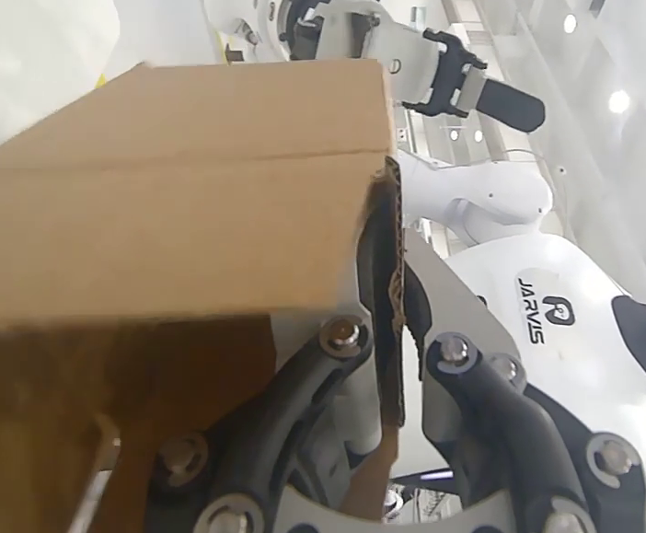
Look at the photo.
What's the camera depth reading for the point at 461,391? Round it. 8 cm
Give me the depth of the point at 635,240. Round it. 402 cm
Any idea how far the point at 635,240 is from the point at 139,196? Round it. 508 cm
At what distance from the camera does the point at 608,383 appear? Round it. 38 cm
